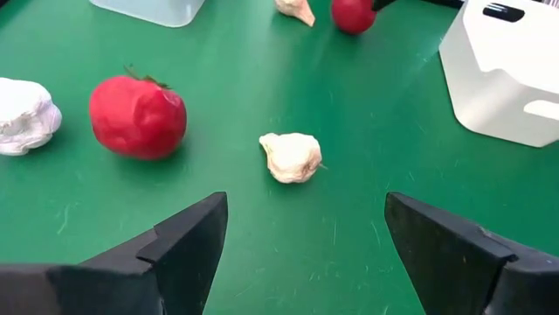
Input: To line the glossy round red fruit seen at (136, 109) up horizontally with the small white garlic bulb seen at (300, 12) in the image, which way should it slide, left or right?
Output: Right
Input: To decrease the gap between the small white garlic bulb seen at (300, 12) and the glossy round red fruit seen at (136, 109) by moving only the small white garlic bulb seen at (300, 12), do I sweep it right or left in the image?
Output: Left
